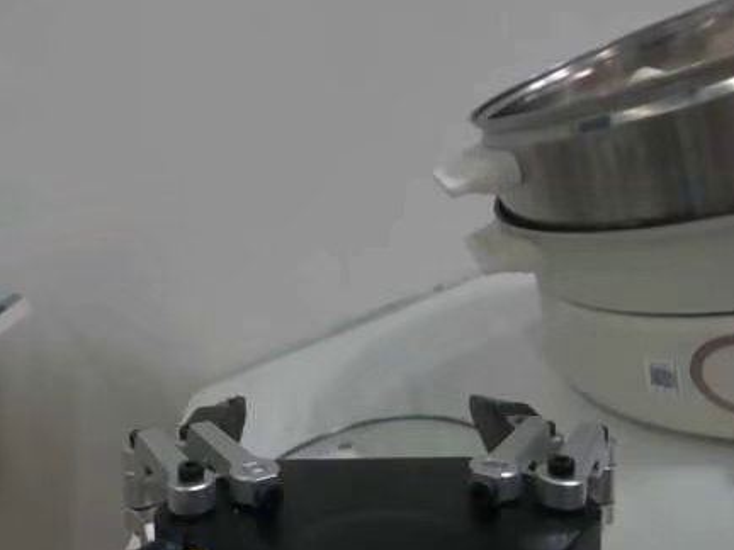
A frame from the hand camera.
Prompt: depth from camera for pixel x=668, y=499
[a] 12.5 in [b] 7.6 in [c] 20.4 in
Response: [a] 12.5 in

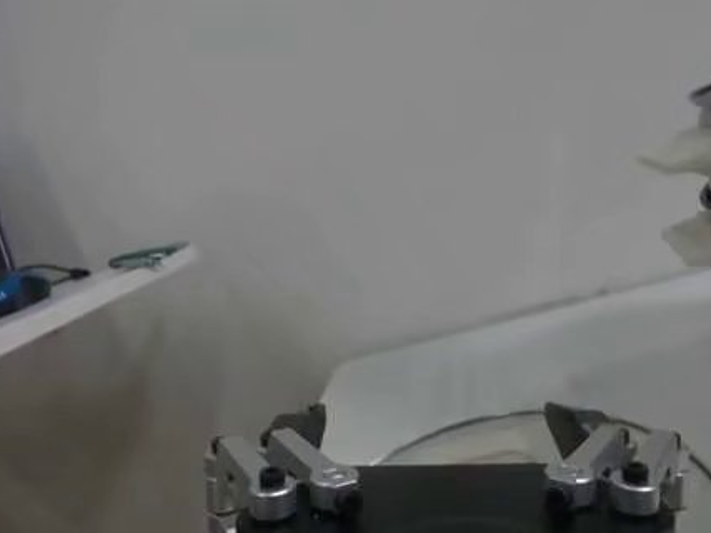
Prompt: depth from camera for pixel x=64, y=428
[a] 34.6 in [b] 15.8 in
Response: [a] 34.6 in

